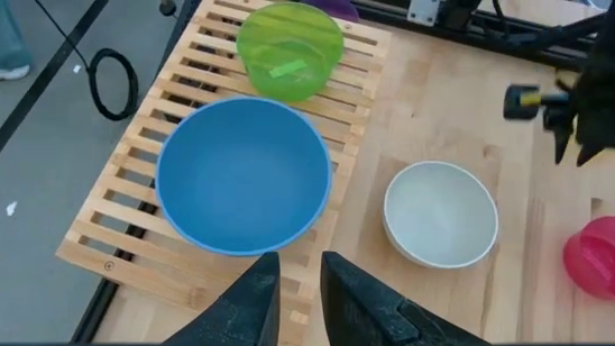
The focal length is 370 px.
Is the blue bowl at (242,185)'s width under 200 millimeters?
Yes.
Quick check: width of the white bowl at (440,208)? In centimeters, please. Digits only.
14.5
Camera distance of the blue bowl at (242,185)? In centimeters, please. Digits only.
35.3
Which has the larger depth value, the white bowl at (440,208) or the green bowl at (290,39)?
white bowl
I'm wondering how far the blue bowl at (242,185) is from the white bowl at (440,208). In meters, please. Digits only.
0.323
